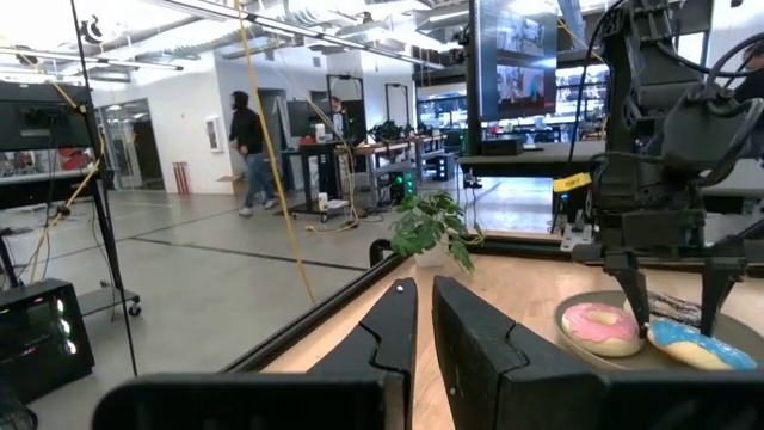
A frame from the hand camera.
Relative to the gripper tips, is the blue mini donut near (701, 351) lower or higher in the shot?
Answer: lower
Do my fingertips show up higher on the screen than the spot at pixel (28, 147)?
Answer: no
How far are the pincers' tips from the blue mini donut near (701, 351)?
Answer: 383 mm
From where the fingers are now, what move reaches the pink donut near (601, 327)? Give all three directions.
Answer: right by 222 mm; down by 196 mm; forward by 253 mm
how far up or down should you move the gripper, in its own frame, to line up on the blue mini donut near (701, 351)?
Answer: down by 178 mm
